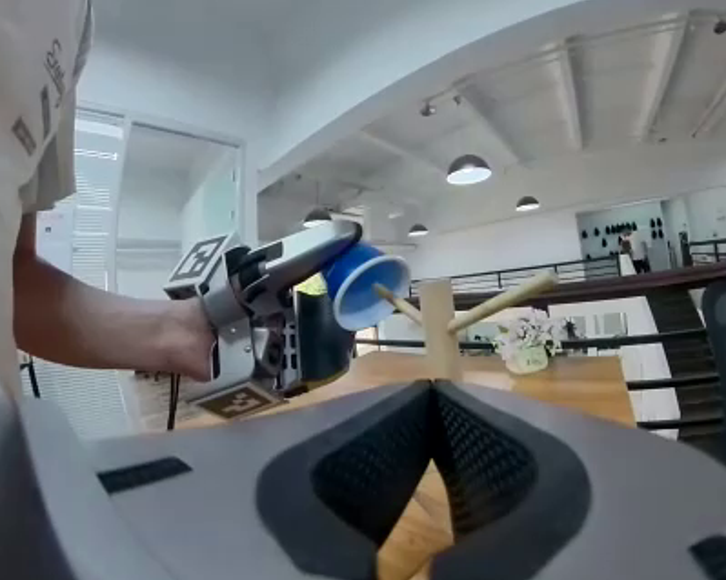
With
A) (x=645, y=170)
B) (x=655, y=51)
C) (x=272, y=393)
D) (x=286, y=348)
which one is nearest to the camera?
(x=272, y=393)

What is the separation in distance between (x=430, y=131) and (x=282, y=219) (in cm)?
340.5

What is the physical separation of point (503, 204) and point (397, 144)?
318.3 cm

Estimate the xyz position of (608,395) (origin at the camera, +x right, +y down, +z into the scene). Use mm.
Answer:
(542, 273, 462)

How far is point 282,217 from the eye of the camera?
5.68 m

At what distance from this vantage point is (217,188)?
2.48m

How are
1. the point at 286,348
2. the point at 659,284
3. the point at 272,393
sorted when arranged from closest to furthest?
the point at 272,393
the point at 286,348
the point at 659,284

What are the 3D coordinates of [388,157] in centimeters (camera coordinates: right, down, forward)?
(42.2, -264.7, 511.5)

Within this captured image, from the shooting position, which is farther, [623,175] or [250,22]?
[623,175]

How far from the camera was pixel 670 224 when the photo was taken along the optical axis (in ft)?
12.78

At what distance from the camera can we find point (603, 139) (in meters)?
3.83

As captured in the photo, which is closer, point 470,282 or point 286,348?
point 286,348

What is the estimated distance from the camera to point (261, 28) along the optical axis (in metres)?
2.02

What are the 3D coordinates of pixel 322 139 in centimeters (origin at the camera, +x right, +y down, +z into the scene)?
(-33.2, -107.2, 185.0)

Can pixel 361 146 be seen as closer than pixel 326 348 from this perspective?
No

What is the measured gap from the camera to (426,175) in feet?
19.25

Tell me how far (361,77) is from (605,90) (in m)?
4.19

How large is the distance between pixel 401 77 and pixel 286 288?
1504mm

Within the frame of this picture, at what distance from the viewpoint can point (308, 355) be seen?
0.26m

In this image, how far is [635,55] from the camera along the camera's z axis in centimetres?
158.8

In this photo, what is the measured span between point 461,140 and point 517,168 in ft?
7.00

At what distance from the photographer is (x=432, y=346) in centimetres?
16.1

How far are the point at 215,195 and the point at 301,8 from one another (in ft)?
6.27
